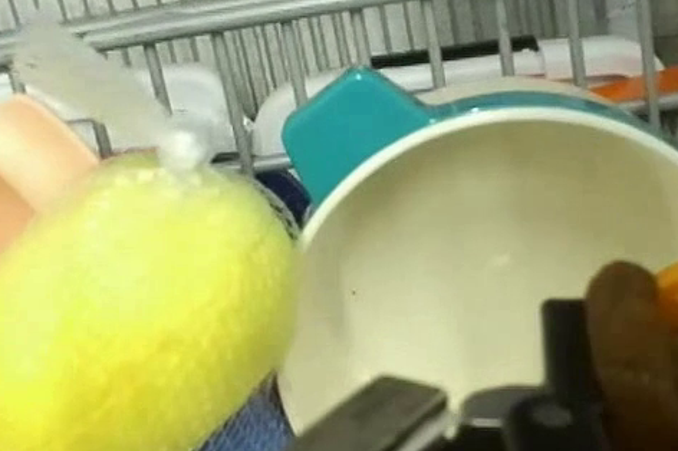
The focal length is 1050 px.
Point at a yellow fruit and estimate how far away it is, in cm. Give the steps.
Pixel: (125, 319)
Opposite edges: (26, 232), (213, 431)
Span in pixels = √((213 - 26)² + (431 - 232)²) = 273 px
Physical span ≈ 5.8 cm
Distance from the camera = focal length × physical span / span in pixels = 1050 × 5.8 / 273 = 22.3 cm
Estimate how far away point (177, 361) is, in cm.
21.8
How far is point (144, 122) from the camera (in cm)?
21.2
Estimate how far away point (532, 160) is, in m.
0.272
